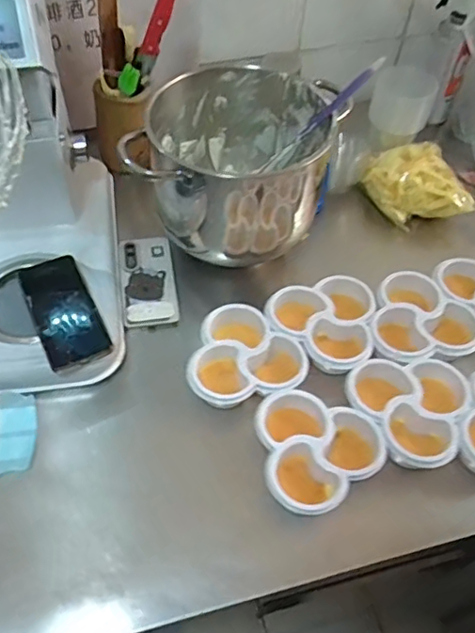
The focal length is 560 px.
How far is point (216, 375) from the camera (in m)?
0.657
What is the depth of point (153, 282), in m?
0.793
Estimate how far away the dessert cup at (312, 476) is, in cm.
62.2
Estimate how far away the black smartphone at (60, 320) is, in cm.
70.9
